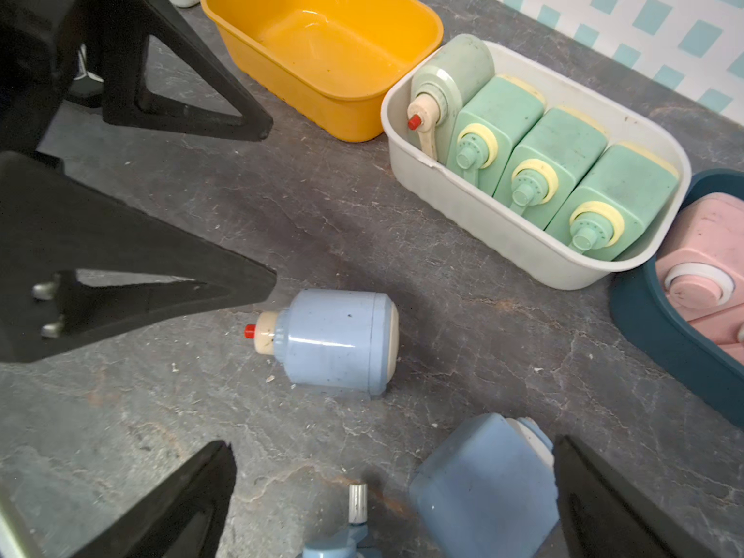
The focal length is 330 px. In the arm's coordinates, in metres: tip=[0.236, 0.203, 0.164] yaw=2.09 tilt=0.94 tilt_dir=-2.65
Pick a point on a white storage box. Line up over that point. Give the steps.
White storage box: pixel (566, 271)
Going straight down, the gripper lands at: (382, 463)
Offset right in the picture ≈ 0.141 m
Offset up in the picture ≈ 0.126 m
Picture right, in the arm's axes = (cos(yaw), sin(yaw)) = (cos(2.09), sin(2.09)) = (-0.496, 0.868)
Picture up, in the arm's axes = (-sin(yaw), cos(yaw)) = (-0.868, -0.496)
Move = offset right × picture right + offset up × picture up = 0.141 × (-0.496, 0.868) + 0.126 × (-0.868, -0.496) = (-0.179, 0.060) m
New position = tip + move = (0.236, 0.203) + (-0.179, 0.060) = (0.057, 0.263) m
Distance to move = √((-0.179)² + 0.060²) = 0.189 m
Lined up to begin with (within 0.02 m)? 0.189 ≥ 0.02, so no
